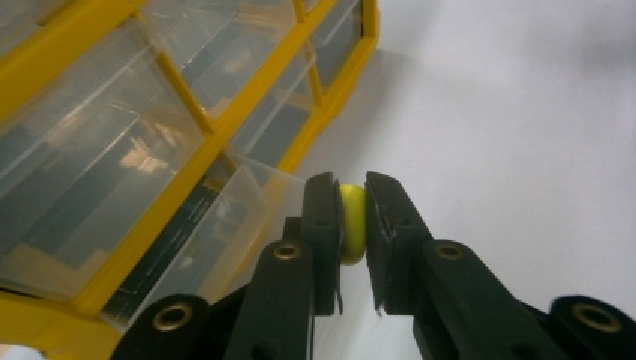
How far back from the lens is the small yellow disc at pixel [353, 224], in cm? 9.0
Range to point [245, 60], in cm? 21.8
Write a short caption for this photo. Gripper holding a small yellow object beside a drawer cabinet
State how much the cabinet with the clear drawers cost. Can't tell from the photo
How far away from the viewer does point [168, 176] sit, in cm? 19.0
Estimate how far from the lens point [288, 122] is. Answer in cm. 29.8
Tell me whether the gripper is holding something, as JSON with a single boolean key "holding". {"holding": true}
